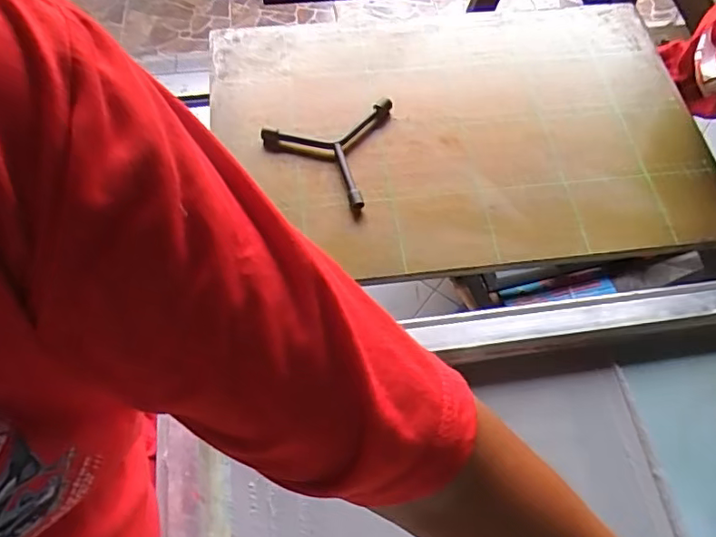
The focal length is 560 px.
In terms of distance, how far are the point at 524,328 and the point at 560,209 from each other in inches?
6.77

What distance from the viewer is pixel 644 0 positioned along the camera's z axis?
216.6 centimetres

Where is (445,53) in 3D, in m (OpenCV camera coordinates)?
(0.113, -0.277, 0.734)

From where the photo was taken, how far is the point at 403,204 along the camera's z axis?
0.624 metres

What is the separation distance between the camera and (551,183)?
64.1 cm

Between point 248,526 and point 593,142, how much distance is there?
1.857ft

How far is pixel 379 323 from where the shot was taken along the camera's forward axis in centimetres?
24.2

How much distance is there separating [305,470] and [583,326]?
38.7cm

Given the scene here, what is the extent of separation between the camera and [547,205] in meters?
0.630

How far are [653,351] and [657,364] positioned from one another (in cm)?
1.6

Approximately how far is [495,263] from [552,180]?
0.425 feet

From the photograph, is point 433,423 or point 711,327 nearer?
point 433,423

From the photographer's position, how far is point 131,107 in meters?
0.184

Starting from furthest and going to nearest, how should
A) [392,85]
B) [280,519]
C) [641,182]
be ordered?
[392,85], [641,182], [280,519]

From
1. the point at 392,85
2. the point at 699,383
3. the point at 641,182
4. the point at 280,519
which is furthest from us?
the point at 392,85

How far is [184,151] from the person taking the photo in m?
0.197

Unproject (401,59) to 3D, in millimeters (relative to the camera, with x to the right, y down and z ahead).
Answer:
(57, -269, 732)

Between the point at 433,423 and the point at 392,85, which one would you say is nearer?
the point at 433,423

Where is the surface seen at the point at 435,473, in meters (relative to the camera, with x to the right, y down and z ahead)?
(0.033, 0.088, 0.238)

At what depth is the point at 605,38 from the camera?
76.0 centimetres

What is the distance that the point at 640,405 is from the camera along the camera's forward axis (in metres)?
0.517

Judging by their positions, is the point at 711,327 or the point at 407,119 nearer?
the point at 711,327

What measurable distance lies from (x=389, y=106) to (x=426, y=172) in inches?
3.88
